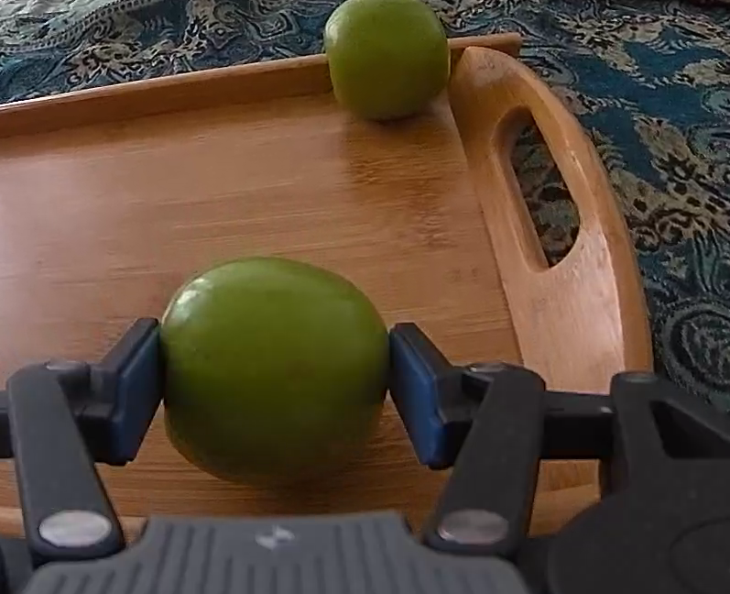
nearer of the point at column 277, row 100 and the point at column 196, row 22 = point at column 277, row 100
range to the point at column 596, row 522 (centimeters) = 6
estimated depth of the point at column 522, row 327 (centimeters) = 20
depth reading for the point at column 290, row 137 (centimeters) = 30
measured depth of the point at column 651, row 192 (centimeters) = 24
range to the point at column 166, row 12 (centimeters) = 43
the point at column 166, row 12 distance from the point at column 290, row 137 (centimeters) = 21
